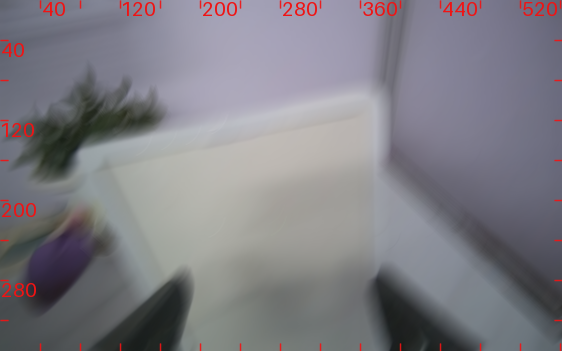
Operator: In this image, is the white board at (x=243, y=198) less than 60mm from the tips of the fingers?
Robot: yes
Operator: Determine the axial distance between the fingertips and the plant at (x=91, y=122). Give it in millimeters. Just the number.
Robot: 180
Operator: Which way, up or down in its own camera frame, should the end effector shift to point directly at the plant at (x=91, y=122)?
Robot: up
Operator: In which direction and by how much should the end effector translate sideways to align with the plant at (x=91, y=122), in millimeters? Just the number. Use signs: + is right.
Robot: -234
